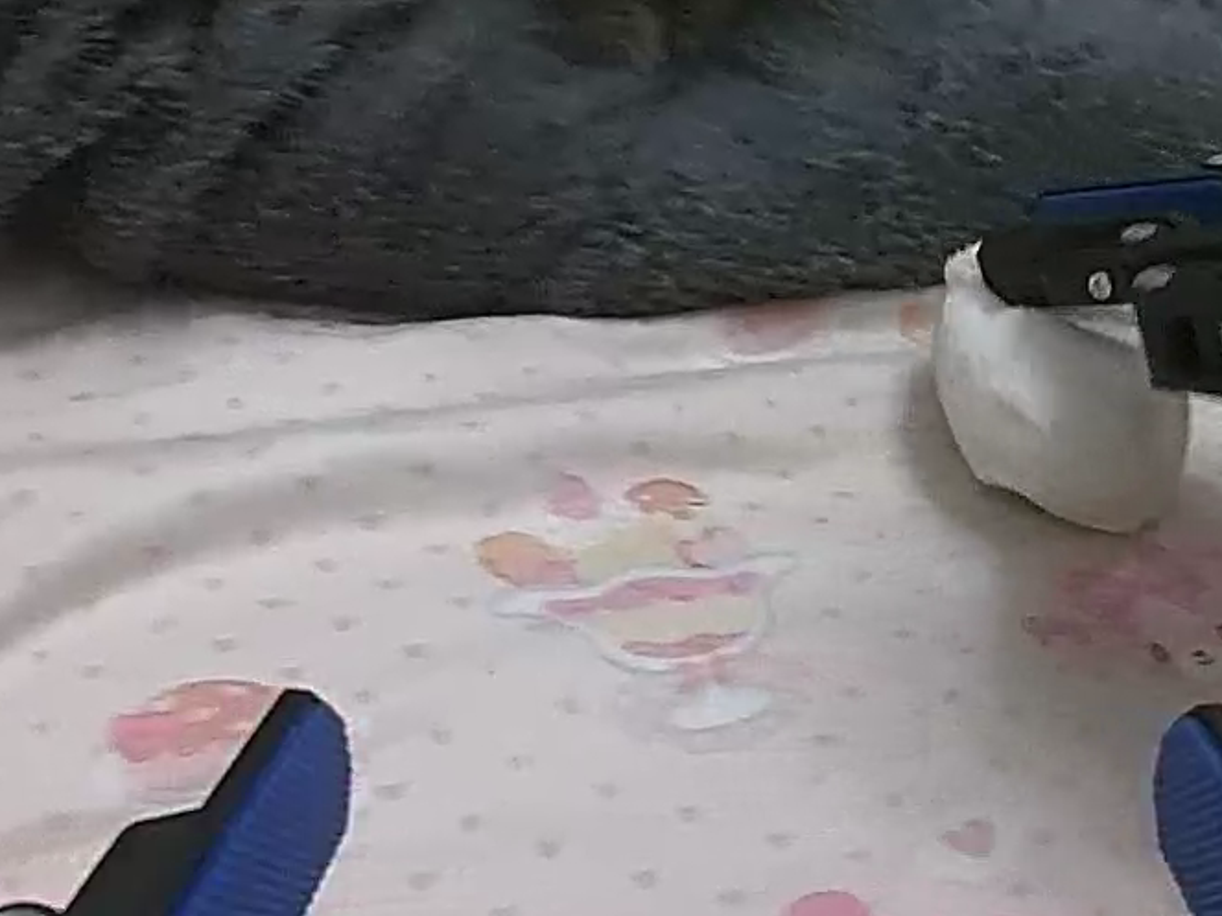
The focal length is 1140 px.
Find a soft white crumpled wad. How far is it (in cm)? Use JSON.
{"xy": [1057, 417], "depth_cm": 21.7}
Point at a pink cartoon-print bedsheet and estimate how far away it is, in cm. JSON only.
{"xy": [679, 843], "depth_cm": 16.1}
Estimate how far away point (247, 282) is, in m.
0.226
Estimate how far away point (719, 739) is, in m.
0.178
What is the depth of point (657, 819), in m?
0.164
